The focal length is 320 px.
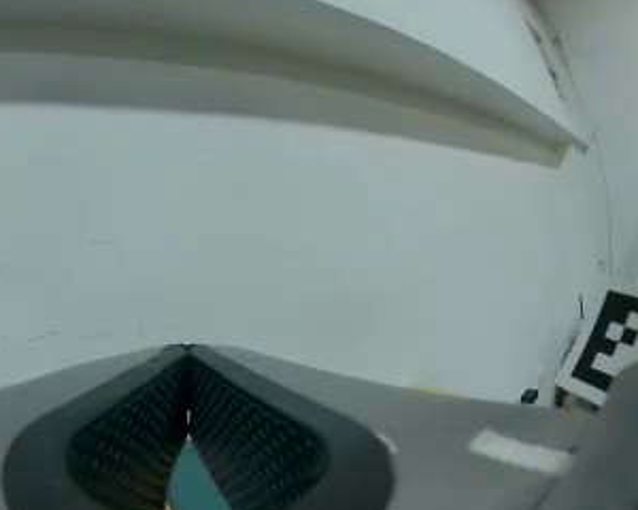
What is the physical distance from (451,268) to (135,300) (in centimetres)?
81.7

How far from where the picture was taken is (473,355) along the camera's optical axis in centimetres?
98.9

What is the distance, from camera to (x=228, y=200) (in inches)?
20.53

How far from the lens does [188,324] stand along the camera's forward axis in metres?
0.464

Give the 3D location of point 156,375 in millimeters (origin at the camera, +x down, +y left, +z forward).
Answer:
(39, 46, 88)

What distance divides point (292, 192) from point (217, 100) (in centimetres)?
22.4

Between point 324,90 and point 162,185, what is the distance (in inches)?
17.93

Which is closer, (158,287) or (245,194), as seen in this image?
(158,287)

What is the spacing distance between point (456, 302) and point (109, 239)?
0.880m

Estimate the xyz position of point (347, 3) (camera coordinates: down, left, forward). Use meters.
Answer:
(-0.472, -0.090, 0.528)

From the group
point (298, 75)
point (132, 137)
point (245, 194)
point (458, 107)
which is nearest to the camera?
point (132, 137)

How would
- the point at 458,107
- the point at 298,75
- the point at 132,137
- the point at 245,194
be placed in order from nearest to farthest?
the point at 132,137
the point at 245,194
the point at 298,75
the point at 458,107

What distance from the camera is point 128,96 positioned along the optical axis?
1.365 feet

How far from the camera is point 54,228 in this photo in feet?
1.120

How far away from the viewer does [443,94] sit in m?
0.992

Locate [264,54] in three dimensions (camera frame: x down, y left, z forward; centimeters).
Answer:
(-42.1, 9.0, 59.3)

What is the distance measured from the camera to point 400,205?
2.674ft

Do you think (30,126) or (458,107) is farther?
(458,107)

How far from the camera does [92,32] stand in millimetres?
368

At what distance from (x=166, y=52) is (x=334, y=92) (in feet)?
1.328

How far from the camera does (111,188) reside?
1.302 ft

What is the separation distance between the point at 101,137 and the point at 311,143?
0.417 meters

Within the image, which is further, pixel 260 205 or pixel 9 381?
pixel 260 205
